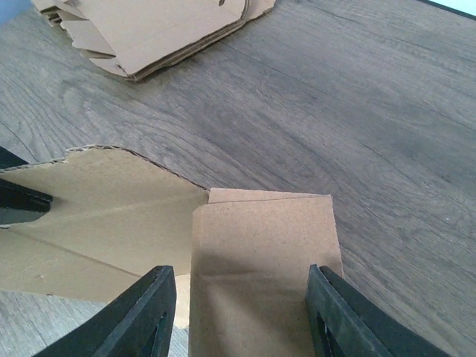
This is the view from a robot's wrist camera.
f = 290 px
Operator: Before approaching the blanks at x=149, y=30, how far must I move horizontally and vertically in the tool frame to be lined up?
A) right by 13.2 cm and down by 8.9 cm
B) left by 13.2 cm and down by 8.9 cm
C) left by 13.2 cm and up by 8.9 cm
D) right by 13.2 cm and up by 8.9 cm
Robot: C) left by 13.2 cm and up by 8.9 cm
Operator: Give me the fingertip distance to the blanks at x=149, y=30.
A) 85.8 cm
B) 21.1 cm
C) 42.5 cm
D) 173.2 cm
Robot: C) 42.5 cm
